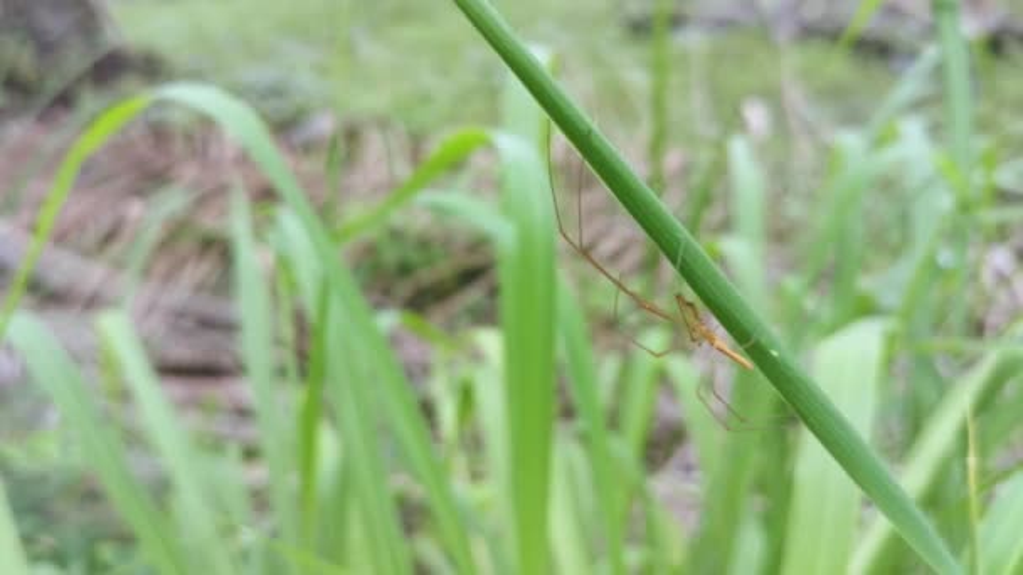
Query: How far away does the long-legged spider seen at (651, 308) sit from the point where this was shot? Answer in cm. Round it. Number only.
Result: 24
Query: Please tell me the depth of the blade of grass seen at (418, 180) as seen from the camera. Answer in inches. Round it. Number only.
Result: 15
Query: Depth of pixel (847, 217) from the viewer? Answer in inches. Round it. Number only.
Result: 20
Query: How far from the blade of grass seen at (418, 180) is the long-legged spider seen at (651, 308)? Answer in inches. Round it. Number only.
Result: 6
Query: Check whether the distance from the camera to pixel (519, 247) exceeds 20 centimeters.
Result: yes
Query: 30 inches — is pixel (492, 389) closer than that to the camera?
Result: yes
